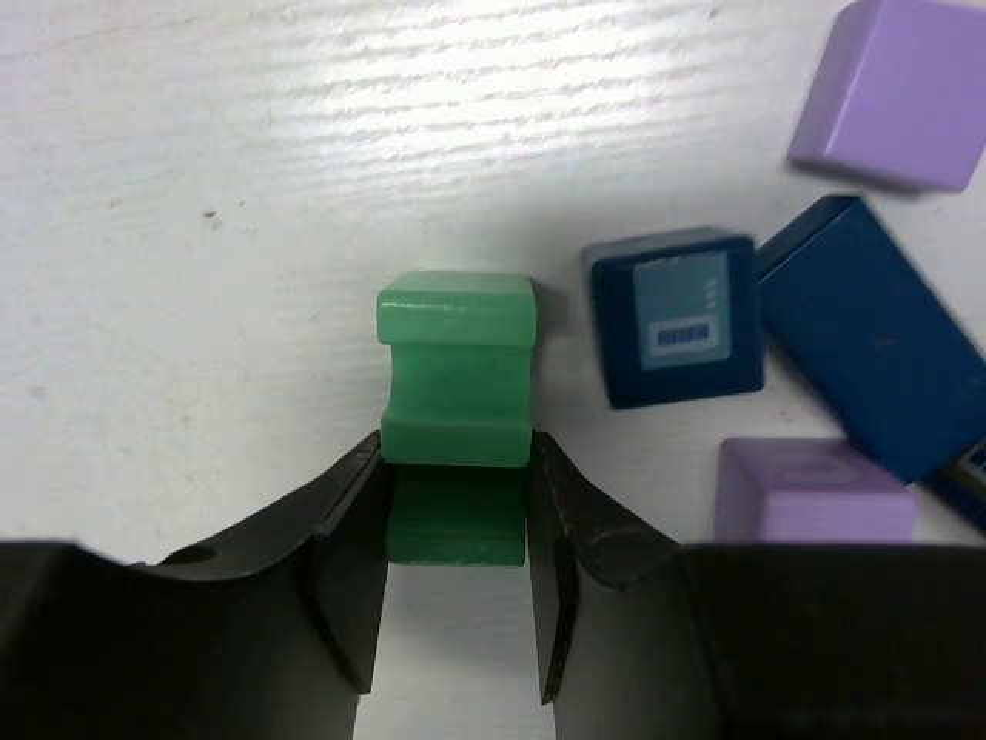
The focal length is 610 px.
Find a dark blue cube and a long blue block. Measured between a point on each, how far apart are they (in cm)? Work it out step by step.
Dark blue cube: pixel (674, 316), depth ≈ 11.0 cm
Long blue block: pixel (871, 355), depth ≈ 12.3 cm
Gap across the image ≈ 4.6 cm
Depth gap = 12.3 - 11.0 = 1.3 cm
Total distance = sqrt(gap across the image^2 + depth gap^2) = sqrt(4.6^2 + 1.3^2) = 4.8 cm
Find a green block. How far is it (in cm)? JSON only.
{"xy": [456, 386], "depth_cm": 12.1}
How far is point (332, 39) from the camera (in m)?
0.128
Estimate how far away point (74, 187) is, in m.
0.142
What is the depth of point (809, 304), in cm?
12.2
